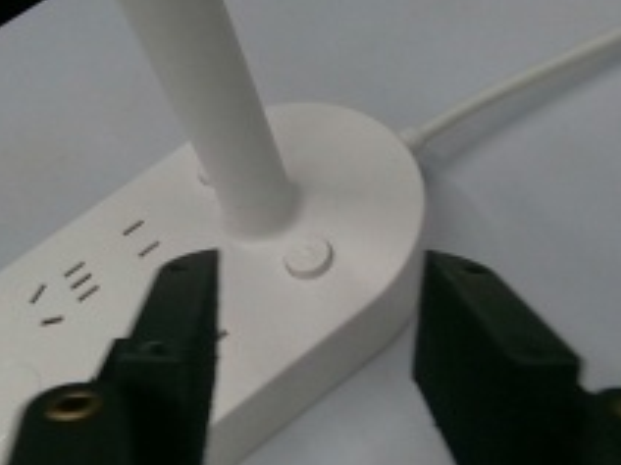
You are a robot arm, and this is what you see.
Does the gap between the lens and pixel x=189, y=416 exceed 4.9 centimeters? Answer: yep
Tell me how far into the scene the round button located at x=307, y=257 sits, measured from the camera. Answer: roughly 19.0 centimeters
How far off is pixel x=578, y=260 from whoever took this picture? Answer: roughly 20.8 centimeters
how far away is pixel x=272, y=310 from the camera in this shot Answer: roughly 18.4 centimeters
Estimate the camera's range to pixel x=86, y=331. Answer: roughly 19.4 centimeters
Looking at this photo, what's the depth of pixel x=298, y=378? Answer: roughly 18.0 centimeters
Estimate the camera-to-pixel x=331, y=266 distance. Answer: roughly 18.9 centimeters
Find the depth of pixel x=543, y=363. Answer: roughly 7.3 centimeters
